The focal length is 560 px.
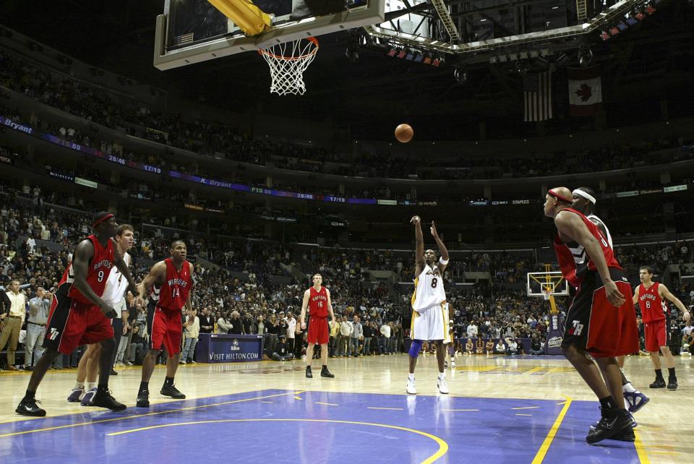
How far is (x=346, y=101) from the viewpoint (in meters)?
40.3

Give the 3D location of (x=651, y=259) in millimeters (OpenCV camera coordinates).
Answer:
(19583, 1742, 36031)

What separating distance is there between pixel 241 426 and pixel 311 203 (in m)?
37.3

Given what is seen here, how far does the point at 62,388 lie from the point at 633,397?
7.68m

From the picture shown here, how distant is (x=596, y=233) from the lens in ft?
15.9

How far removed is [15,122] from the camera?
26219 mm

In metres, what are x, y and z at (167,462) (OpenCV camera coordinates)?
(-1.17, 1.50, 3.64)

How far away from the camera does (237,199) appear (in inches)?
1586

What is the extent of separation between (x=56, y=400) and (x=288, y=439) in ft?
13.0

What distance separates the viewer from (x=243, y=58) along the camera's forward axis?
3177cm

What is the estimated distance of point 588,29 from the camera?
2064 centimetres

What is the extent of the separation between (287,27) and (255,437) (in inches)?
219

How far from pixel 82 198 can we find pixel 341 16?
2963cm

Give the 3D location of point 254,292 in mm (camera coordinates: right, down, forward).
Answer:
(-4606, 3016, 28016)

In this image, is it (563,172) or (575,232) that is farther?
(563,172)

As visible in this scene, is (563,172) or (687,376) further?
(563,172)

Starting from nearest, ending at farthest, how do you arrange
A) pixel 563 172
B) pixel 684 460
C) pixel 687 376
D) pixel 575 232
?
1. pixel 684 460
2. pixel 575 232
3. pixel 687 376
4. pixel 563 172

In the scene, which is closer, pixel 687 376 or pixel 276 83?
pixel 687 376

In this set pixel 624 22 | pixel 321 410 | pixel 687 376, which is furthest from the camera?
pixel 624 22

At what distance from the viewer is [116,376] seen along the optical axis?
10688 mm

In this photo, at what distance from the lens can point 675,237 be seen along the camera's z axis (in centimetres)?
3738

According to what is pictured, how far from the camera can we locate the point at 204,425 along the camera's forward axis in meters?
5.09

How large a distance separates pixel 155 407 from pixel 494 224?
39.5 m
